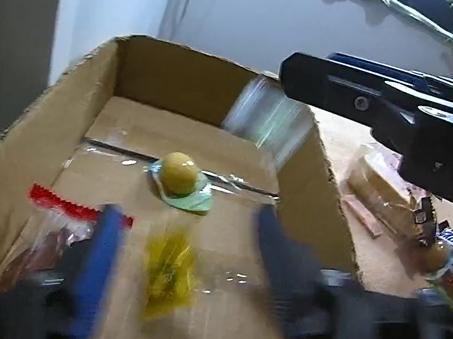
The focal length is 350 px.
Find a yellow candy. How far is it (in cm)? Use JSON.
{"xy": [180, 175], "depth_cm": 22.9}
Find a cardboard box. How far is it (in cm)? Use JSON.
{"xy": [146, 96], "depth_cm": 31.7}
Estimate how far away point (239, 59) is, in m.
0.852
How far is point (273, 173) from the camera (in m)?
0.287
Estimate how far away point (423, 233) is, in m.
0.223
